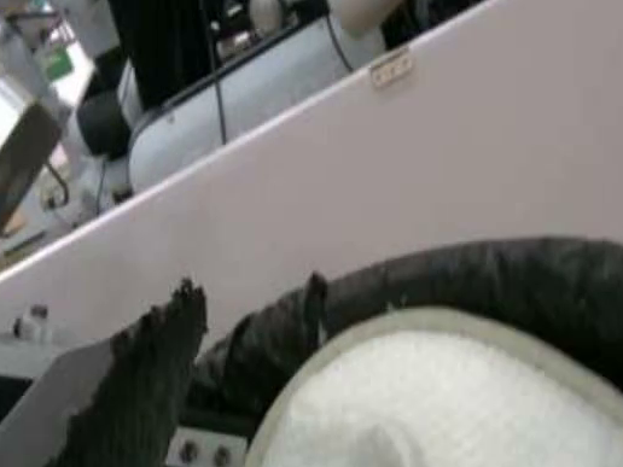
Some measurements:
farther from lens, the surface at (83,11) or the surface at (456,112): The surface at (83,11).
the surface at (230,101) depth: 109.0 cm.
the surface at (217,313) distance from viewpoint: 59.7 cm.
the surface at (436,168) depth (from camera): 62.6 cm.
